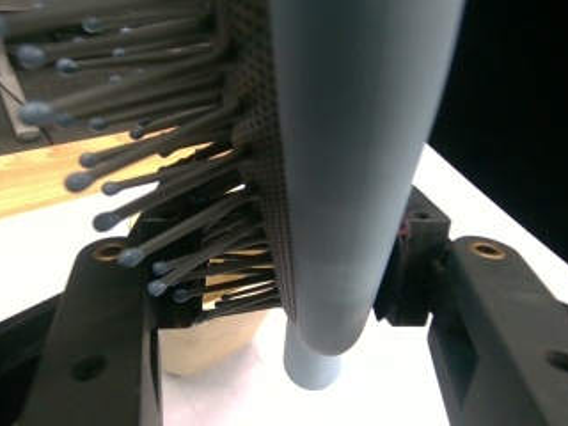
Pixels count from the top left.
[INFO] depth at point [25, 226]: 0.31 metres
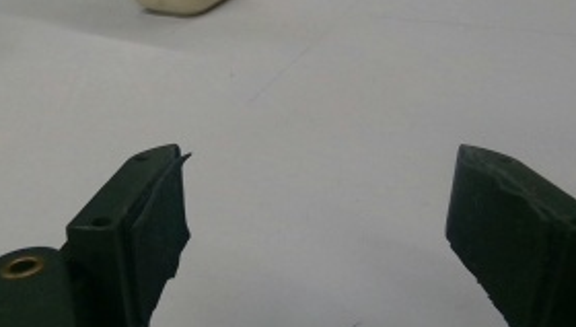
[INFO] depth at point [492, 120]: 0.22 metres
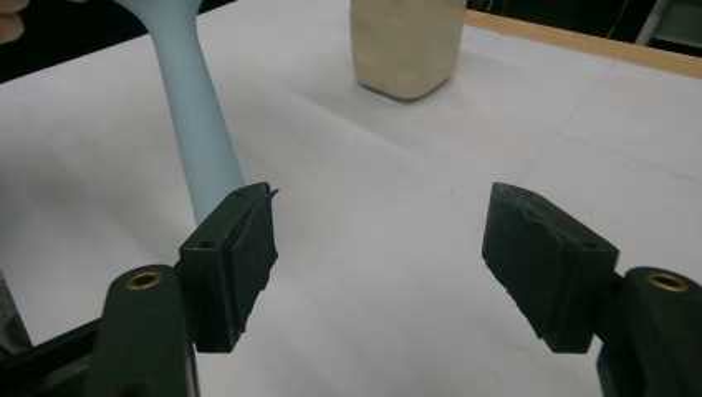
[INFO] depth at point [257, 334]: 0.19 metres
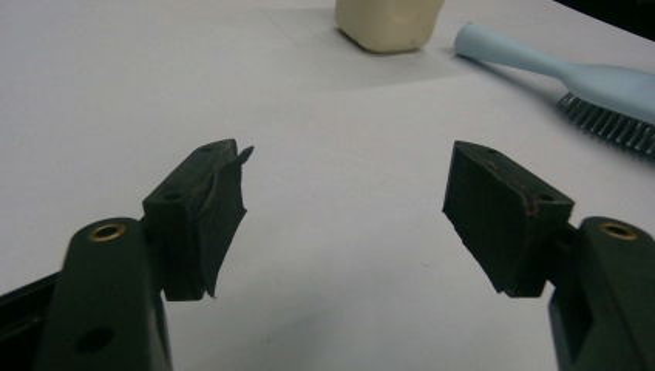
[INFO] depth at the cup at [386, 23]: 0.29 metres
